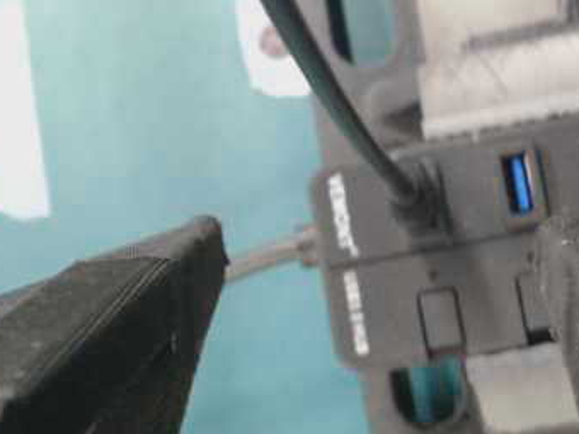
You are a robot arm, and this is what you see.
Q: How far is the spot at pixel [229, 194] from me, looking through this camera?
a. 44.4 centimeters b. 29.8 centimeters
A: b
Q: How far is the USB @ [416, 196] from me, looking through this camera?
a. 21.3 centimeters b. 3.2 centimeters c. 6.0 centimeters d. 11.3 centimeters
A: a
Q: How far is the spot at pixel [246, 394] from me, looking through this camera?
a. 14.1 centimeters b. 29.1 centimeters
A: b
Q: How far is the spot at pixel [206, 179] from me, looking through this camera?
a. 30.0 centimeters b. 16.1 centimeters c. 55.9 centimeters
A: a
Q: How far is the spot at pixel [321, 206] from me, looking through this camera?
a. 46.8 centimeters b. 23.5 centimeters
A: b
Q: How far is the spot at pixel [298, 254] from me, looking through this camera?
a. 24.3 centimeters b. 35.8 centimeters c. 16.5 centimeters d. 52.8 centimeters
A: a
